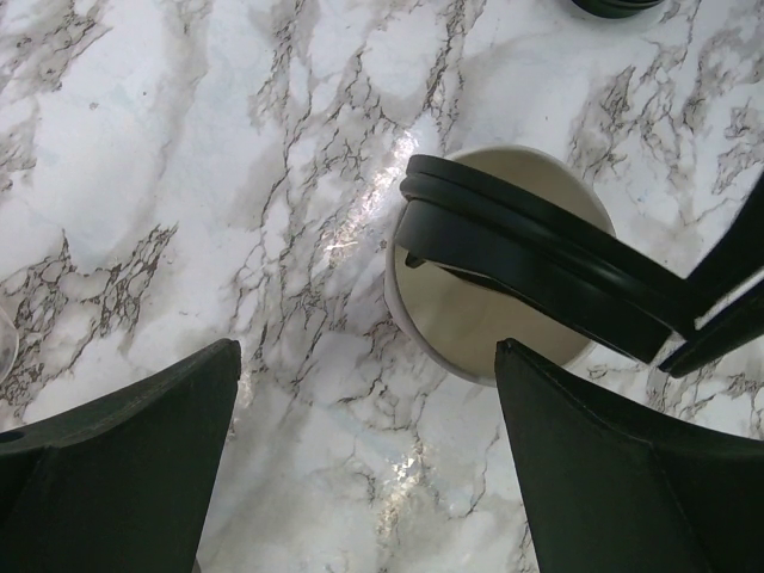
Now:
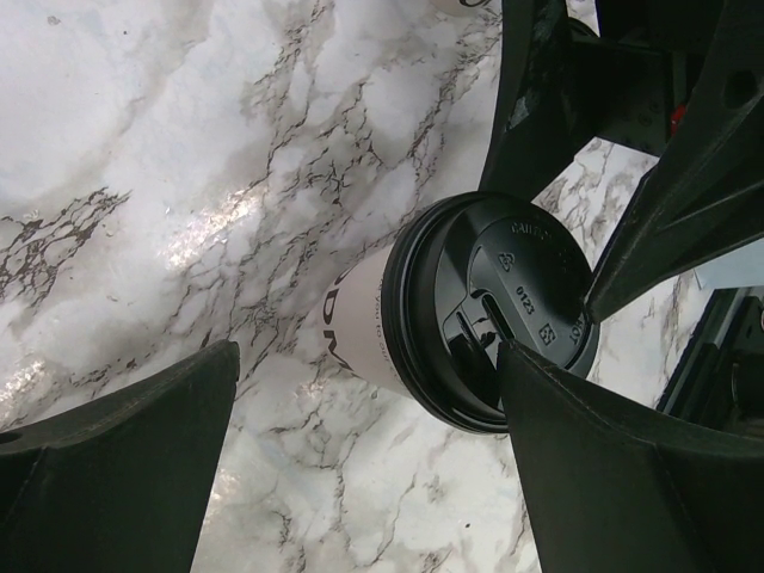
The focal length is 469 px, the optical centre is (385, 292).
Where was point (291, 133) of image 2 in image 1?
[300, 127]
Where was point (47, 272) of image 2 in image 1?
[133, 303]
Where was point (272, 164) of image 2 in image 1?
[289, 161]
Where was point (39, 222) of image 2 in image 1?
[120, 266]
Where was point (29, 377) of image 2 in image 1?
hidden
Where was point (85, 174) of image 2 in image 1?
[141, 219]
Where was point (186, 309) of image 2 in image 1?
[243, 309]
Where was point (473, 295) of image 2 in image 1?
moved
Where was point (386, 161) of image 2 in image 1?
[401, 122]
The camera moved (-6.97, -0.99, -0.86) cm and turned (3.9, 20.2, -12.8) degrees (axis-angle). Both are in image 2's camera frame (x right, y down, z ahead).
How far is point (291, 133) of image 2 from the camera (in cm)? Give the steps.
Match in image 1: (300, 127)
Lens distortion: small
Without the rotation = (300, 127) rotated by (-3.9, -20.2, 12.8) degrees = (157, 109)
Shift in x = 157 - 291 = -134 px
Pixels from centre = 157 - 385 = -228 px
Depth = (focal length × move right - pixels from centre × move ahead) / shift = (469 × (-6.97) - (-228) × (-0.86)) / (-134) = (-3268.93 - 196.08) / (-134) = -3465.01 / (-134) = 25.9 cm
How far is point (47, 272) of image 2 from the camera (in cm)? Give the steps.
Match in image 1: (133, 303)
Lens distortion: small
Without the rotation = (133, 303) rotated by (-3.9, -20.2, 12.8) degrees = (-141, 247)
Shift in x = -141 - 47 = -188 px
Pixels from centre = -141 - 385 = -526 px
Depth = (focal length × move right - pixels from centre × move ahead) / shift = (469 × (-6.97) - (-526) × (-0.86)) / (-188) = (-3268.93 - 452.36) / (-188) = -3721.29 / (-188) = 19.8 cm
